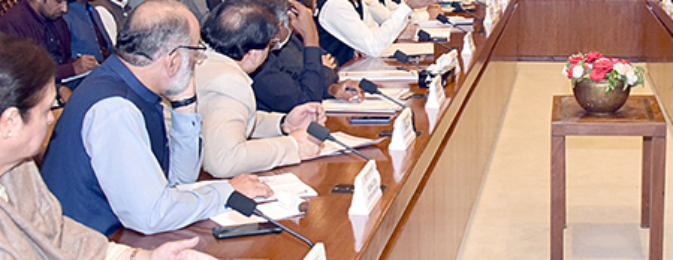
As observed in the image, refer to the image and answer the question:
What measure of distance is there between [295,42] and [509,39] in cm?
329

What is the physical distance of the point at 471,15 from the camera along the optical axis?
19.6ft

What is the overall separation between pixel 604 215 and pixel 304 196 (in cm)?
221

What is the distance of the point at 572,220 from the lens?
4125mm

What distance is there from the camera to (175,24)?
7.11 feet

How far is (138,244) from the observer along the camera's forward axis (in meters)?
2.04

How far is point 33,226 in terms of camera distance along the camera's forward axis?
5.53 ft

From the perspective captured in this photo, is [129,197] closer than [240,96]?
Yes

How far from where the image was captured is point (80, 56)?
5071 millimetres

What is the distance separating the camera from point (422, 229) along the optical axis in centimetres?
279

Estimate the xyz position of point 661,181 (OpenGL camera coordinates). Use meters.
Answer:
(1.14, -0.18, -3.50)

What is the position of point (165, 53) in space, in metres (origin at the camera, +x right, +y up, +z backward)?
(-0.36, 0.16, -2.18)

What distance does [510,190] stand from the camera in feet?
15.1

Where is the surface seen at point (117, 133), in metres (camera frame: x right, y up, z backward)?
(-0.42, -0.01, -2.03)

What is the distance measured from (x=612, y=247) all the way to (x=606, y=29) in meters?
4.57

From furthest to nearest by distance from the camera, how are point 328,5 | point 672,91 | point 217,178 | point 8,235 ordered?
1. point 672,91
2. point 328,5
3. point 217,178
4. point 8,235

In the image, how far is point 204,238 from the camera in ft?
6.71

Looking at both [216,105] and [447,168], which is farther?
[447,168]

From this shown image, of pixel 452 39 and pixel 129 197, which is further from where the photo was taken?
pixel 452 39

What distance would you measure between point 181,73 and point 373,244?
0.56 m

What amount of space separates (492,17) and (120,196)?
425 centimetres

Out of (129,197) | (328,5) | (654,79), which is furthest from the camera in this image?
(654,79)

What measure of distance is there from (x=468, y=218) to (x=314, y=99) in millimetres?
1102
